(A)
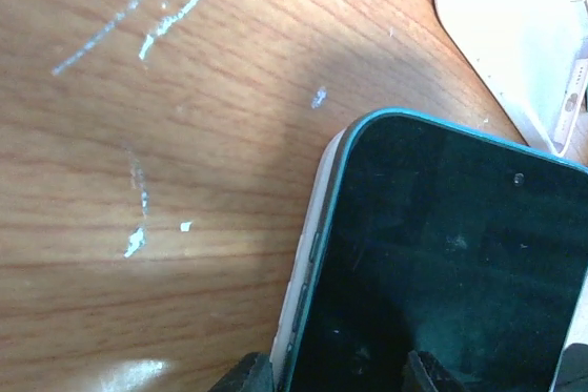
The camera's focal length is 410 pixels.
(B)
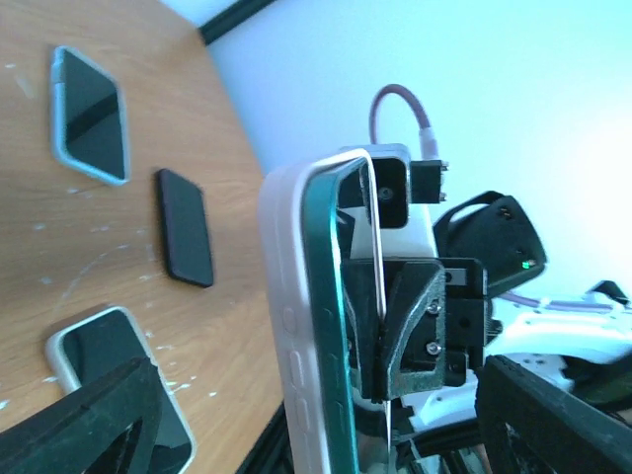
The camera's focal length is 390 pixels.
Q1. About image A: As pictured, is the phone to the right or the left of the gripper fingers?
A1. right

